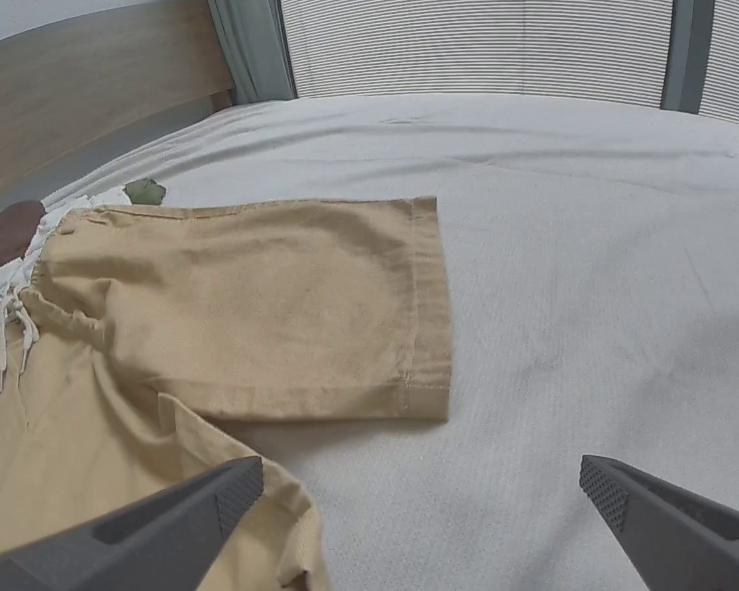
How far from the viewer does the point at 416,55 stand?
0.998 metres

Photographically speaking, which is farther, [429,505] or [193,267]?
[193,267]

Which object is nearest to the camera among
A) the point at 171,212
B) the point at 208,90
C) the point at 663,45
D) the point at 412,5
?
the point at 171,212

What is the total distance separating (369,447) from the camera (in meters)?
0.144

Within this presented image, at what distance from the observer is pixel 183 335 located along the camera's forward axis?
200 mm

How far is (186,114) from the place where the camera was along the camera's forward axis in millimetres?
1163

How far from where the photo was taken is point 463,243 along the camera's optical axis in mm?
256

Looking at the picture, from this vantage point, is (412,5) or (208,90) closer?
(412,5)

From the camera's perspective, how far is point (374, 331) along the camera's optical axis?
193 mm

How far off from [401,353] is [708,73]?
1.177 m

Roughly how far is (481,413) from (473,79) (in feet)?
3.793

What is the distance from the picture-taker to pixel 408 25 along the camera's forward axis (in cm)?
94.9

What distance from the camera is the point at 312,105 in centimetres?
97.7

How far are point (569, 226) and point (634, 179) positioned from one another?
166 millimetres

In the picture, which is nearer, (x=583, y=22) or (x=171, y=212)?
(x=171, y=212)

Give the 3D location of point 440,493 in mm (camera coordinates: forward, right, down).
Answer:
(122, 26, 78)

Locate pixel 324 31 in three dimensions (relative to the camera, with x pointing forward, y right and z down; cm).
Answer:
(106.7, -19.2, -95.5)

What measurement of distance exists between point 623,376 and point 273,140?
640 millimetres

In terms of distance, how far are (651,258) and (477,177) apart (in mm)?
203

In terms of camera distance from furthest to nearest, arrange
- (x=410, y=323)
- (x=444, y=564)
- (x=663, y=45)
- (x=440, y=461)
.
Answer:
(x=663, y=45), (x=410, y=323), (x=440, y=461), (x=444, y=564)

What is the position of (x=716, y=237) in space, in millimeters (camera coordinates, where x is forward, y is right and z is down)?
(208, 303, -51)

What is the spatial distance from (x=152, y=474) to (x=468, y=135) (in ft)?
1.773

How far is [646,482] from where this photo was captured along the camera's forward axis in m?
0.058
